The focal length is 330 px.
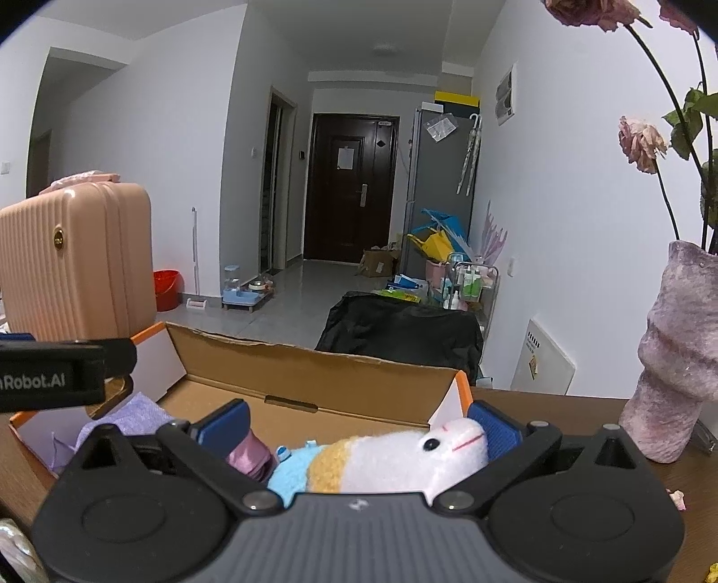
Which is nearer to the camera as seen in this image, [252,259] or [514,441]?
[514,441]

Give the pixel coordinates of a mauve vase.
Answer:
(678, 354)

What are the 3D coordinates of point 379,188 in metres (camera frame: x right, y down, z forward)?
(0.267, -1.840, 4.266)

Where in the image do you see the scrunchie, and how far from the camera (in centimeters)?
(249, 455), 20.2 centimeters

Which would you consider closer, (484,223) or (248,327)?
(484,223)

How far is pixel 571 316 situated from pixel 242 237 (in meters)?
2.769

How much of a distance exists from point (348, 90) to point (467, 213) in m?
2.728

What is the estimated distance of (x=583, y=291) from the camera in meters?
0.843

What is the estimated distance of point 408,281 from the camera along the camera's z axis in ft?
8.890

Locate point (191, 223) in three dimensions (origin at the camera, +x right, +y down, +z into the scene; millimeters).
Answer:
(-1393, -837, 2433)

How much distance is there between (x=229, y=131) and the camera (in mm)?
2211

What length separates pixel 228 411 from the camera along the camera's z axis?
0.112 meters

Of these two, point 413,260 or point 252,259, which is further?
point 252,259

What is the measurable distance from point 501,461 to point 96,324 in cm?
43.0

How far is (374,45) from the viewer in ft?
8.695

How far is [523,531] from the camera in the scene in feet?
0.143

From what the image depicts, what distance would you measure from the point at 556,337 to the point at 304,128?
415.0 centimetres

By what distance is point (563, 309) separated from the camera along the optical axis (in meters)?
0.967

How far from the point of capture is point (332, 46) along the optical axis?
9.051 feet
